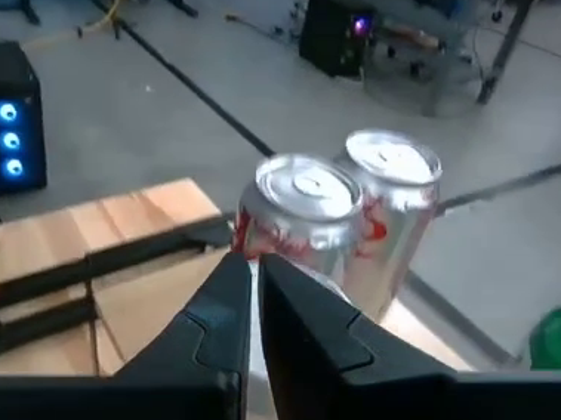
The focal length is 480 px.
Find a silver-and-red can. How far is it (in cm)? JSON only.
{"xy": [392, 164], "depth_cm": 26.5}
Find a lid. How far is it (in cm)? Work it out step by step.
Location: (304, 184)
Opposite edges: (256, 172), (360, 202)
Size in the image = sqrt((360 - 256)**2 + (202 - 172)**2) = 108 px
Actual size ~ 5.3 cm
Distance = focal length * actual size / size in the image = 480 * 5.3 / 108 = 23.6 cm
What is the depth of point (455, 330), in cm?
159.3
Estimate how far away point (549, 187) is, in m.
2.380
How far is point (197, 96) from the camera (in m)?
2.829
